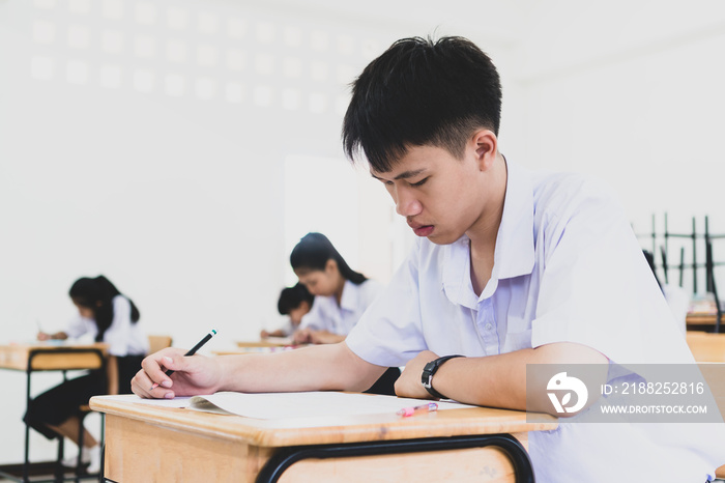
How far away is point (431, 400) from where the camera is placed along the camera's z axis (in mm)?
1160

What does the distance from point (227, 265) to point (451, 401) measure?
15.7ft

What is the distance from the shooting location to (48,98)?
5.29 meters

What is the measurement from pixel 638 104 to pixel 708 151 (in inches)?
31.0

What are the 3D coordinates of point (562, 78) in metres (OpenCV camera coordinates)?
(1.76, -1.43, 6.79)

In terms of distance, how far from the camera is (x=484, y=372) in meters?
1.04

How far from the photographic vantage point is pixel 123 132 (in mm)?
5500

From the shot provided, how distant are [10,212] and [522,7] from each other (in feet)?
15.0

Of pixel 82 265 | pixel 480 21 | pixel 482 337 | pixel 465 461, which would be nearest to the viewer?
pixel 465 461

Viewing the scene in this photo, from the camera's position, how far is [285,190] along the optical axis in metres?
6.06

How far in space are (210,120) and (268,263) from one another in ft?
3.82

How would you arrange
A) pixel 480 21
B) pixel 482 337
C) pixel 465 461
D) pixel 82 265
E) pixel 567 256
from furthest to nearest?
pixel 480 21 → pixel 82 265 → pixel 482 337 → pixel 567 256 → pixel 465 461

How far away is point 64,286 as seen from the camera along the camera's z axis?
5.16 metres

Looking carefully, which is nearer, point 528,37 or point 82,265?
point 82,265

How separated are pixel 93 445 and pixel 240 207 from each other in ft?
6.78

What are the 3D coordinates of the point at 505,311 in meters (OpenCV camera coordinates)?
(0.23, 0.11, 1.25)

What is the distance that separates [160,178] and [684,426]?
4.96 m

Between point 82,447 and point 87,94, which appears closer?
point 82,447

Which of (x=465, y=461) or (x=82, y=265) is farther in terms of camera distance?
(x=82, y=265)

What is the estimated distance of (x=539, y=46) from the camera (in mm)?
6766

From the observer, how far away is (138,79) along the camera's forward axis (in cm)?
559

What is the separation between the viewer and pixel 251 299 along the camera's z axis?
19.1ft

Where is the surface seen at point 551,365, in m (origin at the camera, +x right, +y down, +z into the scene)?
(0.24, 0.16, 0.98)
